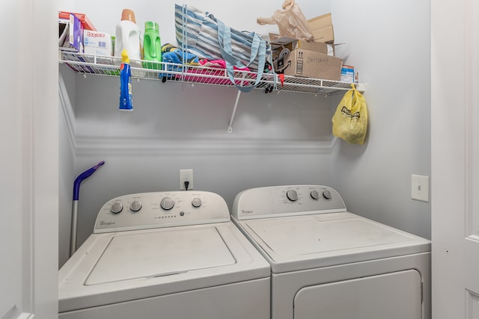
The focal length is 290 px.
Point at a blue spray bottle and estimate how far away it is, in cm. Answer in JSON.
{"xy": [125, 83], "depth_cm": 116.4}
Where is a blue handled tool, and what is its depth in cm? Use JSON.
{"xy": [75, 204], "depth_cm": 137.3}
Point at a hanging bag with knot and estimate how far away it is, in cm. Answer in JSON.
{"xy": [351, 117], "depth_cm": 150.2}
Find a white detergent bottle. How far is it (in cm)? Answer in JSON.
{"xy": [129, 40], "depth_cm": 124.2}
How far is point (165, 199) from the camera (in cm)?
133.6
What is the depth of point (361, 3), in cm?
156.9
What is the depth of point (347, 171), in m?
1.689
